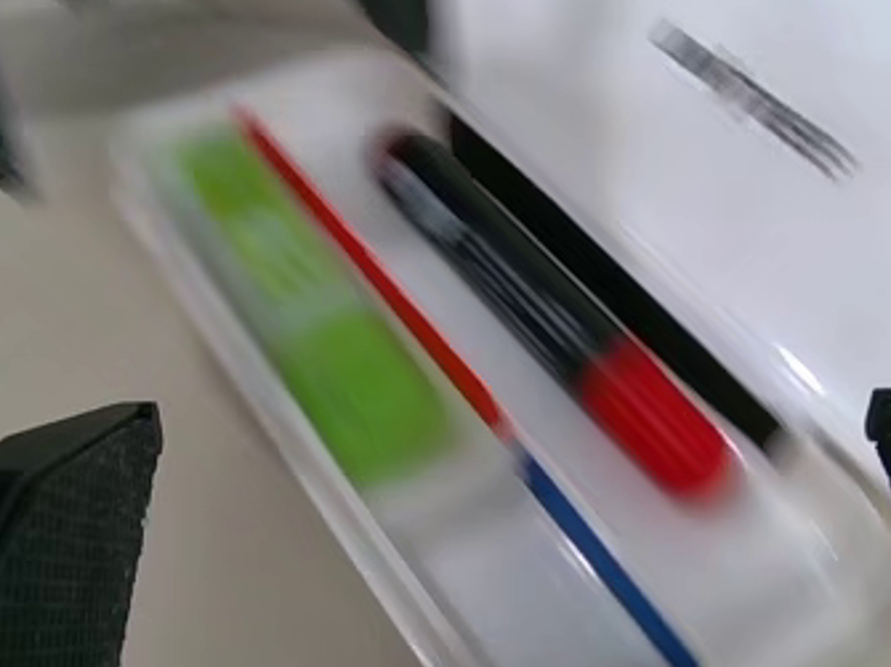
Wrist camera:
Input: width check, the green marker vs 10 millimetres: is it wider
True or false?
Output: True.
